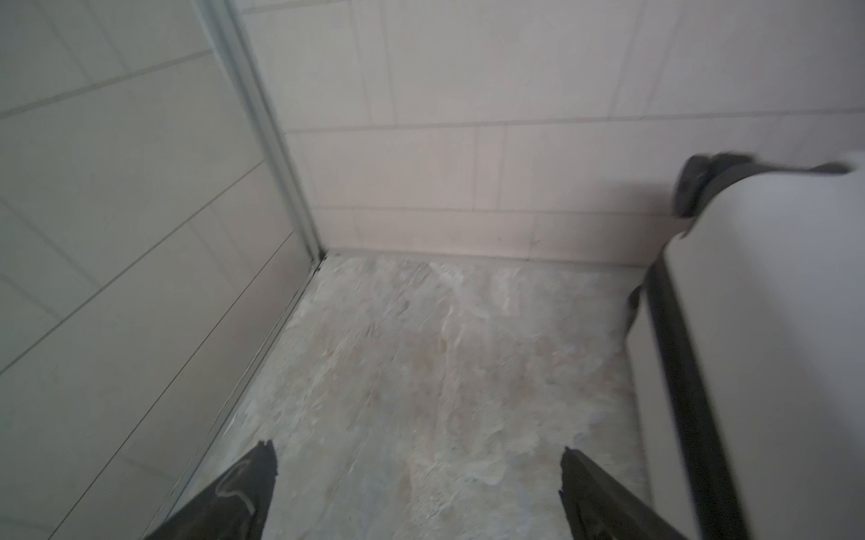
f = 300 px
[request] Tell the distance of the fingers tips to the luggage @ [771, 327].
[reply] about 8.6 inches
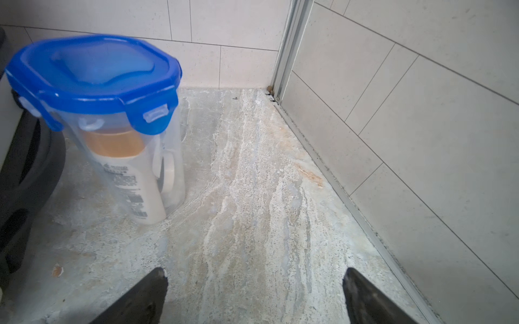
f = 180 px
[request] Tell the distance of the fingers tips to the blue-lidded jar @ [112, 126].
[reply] about 4.4 inches
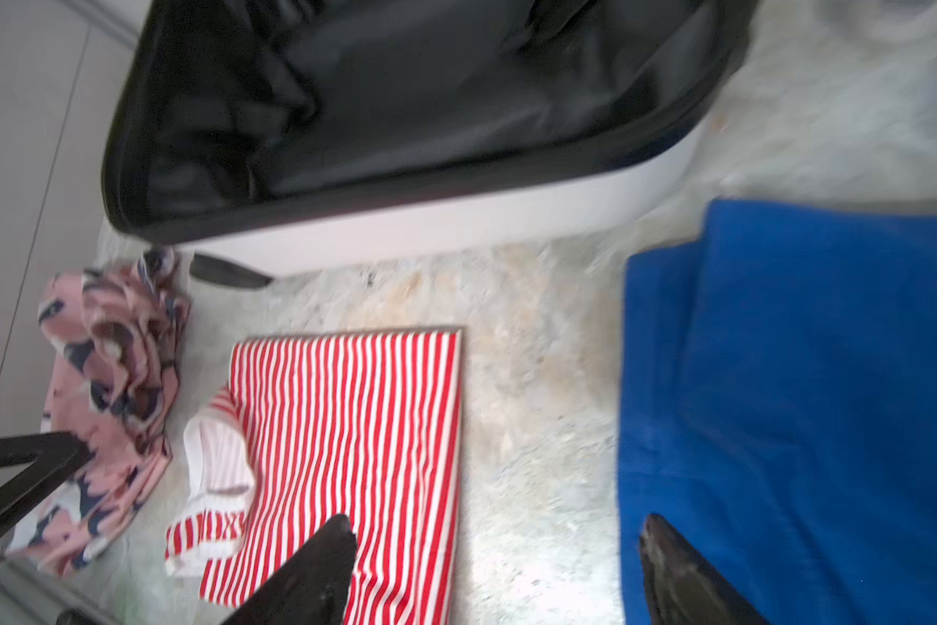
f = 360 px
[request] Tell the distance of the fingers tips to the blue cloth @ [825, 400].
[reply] about 6.0 inches
